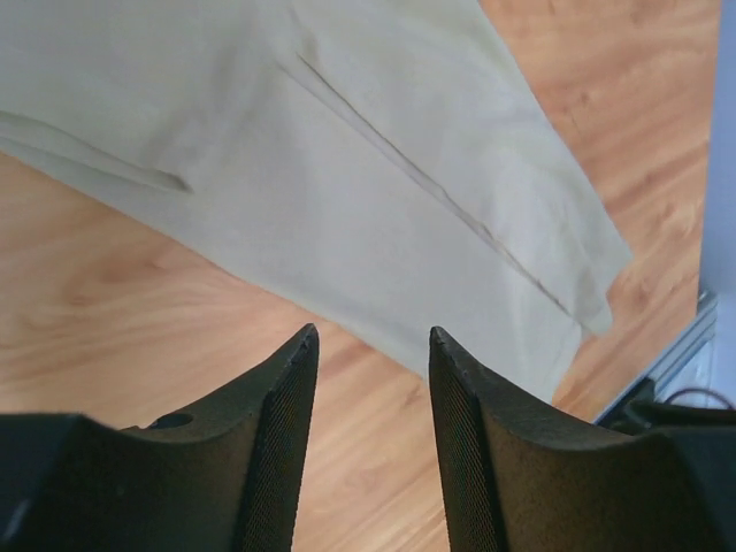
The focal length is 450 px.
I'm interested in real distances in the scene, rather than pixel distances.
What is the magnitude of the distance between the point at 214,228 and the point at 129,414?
104 millimetres

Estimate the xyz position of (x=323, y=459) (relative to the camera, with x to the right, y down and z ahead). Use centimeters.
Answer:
(-3.6, 12.4, 30.7)

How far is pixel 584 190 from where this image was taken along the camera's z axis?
0.42m

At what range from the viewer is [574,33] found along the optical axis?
0.36 m

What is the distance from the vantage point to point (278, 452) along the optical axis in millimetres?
91

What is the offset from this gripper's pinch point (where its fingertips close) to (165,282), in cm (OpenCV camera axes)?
(-10.4, -1.9, 7.3)

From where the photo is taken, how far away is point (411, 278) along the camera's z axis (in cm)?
31.5

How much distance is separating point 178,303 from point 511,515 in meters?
0.20

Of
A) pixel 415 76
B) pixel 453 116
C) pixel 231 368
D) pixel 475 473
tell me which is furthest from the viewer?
pixel 453 116

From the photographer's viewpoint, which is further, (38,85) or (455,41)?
(455,41)

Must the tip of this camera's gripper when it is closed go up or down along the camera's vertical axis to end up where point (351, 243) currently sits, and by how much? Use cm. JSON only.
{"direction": "up", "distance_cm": 4.3}

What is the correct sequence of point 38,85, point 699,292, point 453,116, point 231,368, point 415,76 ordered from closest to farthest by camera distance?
point 38,85 < point 231,368 < point 415,76 < point 453,116 < point 699,292

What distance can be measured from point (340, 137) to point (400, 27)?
0.254ft

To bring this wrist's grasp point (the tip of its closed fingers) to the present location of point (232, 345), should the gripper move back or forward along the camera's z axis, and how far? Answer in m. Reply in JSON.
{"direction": "forward", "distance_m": 0.101}

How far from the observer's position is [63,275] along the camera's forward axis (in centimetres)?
19.7

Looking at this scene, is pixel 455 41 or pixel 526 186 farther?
pixel 526 186

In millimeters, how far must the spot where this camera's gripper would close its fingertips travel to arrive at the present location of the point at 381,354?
170

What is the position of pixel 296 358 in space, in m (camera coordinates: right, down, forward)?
(-0.020, 0.020, 0.114)

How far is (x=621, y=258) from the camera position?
485mm

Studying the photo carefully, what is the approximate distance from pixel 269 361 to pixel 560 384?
433 mm

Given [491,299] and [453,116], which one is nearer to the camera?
[453,116]

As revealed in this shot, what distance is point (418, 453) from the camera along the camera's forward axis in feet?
1.19

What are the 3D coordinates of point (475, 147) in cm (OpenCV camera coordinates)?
(7.2, -9.5, 32.4)

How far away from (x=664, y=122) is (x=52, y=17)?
53.7 cm

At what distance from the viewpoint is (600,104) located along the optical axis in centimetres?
40.2

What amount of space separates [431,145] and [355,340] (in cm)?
14.0

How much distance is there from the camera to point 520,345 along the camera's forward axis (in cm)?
41.0
